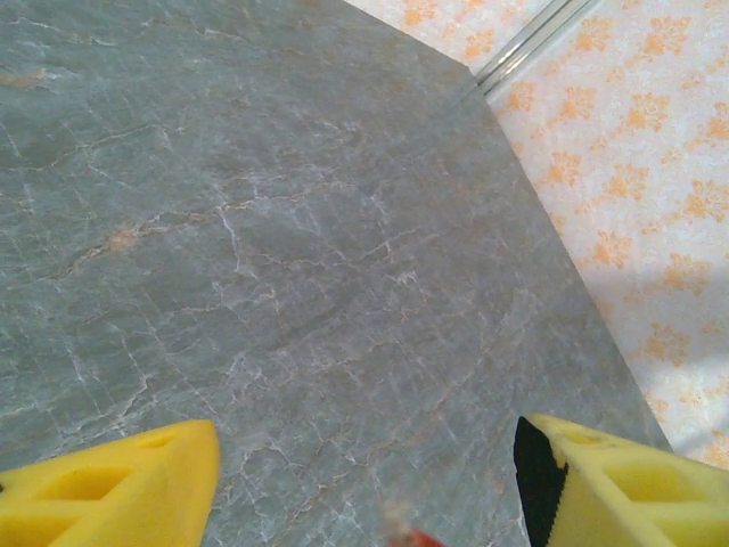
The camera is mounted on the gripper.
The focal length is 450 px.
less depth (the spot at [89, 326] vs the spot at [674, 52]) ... The spot at [89, 326]
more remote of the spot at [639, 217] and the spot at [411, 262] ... The spot at [639, 217]
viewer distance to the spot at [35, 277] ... 7.6 in
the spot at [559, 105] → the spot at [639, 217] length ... 8.2 in
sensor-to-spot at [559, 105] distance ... 26.6 in
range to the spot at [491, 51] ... 27.8 in
